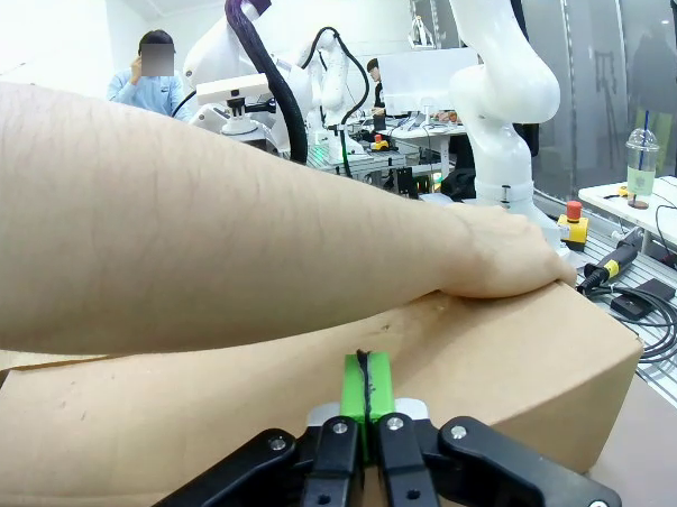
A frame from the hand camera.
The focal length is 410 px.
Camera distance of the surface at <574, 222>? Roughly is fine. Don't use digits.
Eighty centimetres.
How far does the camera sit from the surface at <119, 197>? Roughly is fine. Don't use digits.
Ten centimetres.
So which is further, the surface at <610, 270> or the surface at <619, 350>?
The surface at <610, 270>.
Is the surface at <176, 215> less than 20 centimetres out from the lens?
Yes.
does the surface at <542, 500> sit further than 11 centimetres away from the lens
No.
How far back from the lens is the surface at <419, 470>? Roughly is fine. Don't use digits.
Eight centimetres.
